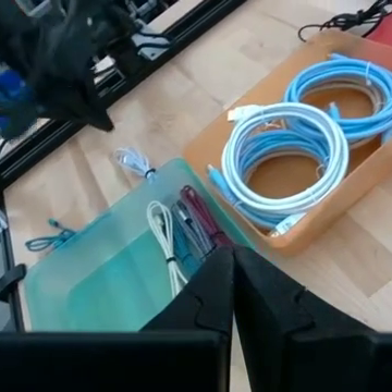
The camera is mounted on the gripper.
Operator: Tell me the distance from the camera to the spot at (275, 38). Use inches. Return JSON.
Robot: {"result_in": 23.7}
Operator: How much distance separates the camera from the spot at (36, 310)? Use inches. Return JSON.
Robot: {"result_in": 17.3}
Operator: Is it the spot at (275, 73) or the spot at (20, 219) that's closer to the camera? Return JSON.
Robot: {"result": "spot at (275, 73)"}
